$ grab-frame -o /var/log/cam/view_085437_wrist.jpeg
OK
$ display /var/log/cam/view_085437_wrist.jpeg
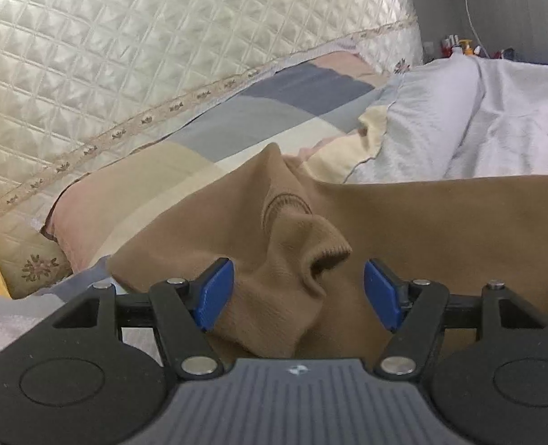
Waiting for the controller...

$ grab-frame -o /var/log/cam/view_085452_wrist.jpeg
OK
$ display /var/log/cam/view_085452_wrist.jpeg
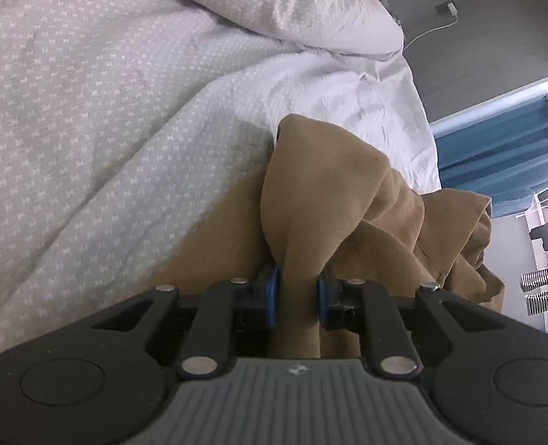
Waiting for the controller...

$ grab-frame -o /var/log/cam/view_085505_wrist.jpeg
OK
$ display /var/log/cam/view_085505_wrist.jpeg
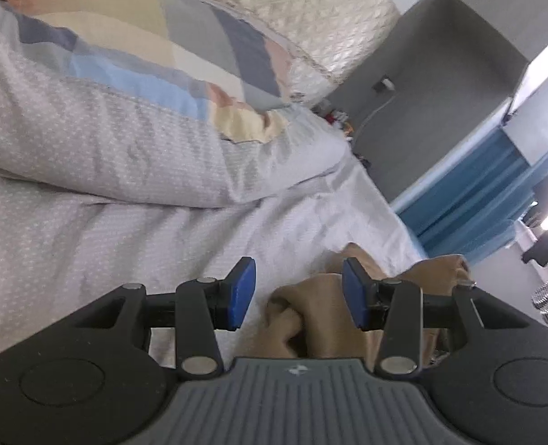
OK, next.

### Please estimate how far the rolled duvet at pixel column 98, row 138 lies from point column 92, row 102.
1.2 in

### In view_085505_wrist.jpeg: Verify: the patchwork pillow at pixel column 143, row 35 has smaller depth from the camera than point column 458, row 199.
yes

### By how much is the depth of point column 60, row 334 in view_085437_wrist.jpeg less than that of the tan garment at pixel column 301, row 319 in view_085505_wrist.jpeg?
9.9 in

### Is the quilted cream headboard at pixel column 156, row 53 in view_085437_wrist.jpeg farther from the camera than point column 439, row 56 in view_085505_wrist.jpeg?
no

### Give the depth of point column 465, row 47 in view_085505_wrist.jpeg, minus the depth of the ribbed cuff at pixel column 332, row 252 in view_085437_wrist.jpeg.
42.8 in

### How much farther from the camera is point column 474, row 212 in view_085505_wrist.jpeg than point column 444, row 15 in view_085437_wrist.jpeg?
39.5 in

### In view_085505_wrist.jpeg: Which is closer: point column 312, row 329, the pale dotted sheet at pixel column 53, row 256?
the pale dotted sheet at pixel column 53, row 256

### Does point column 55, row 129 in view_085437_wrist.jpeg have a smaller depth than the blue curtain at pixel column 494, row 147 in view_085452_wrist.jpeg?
yes

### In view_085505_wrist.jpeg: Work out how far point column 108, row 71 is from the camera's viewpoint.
10.0 in

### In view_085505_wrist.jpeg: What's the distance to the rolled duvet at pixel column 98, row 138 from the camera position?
9.3 in

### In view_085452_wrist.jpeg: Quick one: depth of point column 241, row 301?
4.0 in

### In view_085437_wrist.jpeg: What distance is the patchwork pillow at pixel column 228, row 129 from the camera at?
20.3 in

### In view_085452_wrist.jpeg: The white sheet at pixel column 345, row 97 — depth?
17.2 in

